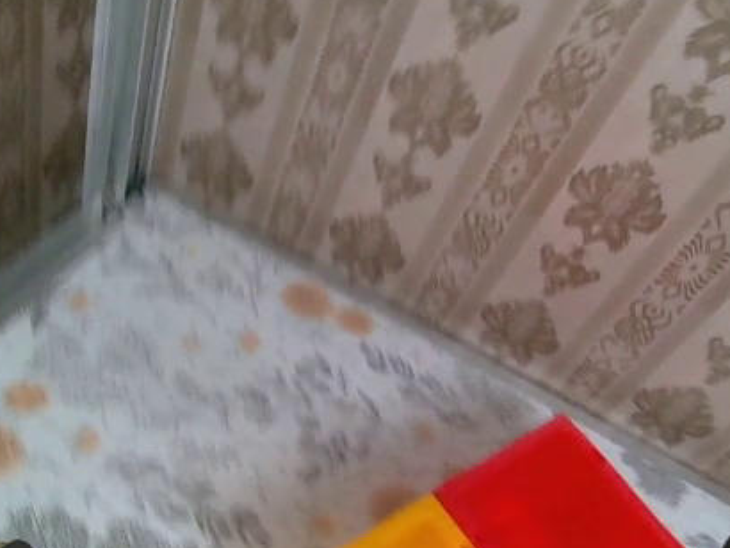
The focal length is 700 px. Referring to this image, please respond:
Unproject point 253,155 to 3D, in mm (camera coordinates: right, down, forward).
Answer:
(-89, -94, 561)

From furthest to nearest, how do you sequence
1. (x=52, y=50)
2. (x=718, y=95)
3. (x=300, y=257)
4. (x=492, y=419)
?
(x=300, y=257) → (x=492, y=419) → (x=52, y=50) → (x=718, y=95)

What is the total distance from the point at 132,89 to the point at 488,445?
0.373m

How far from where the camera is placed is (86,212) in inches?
21.13

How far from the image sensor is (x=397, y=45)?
0.469 m

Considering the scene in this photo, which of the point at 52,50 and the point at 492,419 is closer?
the point at 52,50

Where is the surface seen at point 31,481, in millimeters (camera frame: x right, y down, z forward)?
(-182, 113, 369)

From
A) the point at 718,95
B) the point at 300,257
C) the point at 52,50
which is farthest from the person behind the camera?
the point at 300,257

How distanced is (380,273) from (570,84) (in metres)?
0.217

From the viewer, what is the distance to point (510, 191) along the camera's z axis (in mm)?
497

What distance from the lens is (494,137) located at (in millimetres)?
480

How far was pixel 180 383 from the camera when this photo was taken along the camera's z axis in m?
0.446

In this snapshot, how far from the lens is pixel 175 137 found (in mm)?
580

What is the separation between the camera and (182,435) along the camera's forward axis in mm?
420

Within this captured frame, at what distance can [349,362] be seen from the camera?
0.507m

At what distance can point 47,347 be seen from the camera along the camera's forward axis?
43.2 cm

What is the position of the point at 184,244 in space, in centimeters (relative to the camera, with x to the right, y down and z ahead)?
(-13.9, -2.2, 53.7)

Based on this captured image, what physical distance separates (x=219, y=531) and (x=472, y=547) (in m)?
0.145

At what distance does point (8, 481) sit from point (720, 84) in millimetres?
461

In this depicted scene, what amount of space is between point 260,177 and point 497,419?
0.882ft

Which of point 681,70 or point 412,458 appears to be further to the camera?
point 412,458

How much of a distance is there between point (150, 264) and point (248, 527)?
0.704 ft

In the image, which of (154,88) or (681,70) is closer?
(681,70)
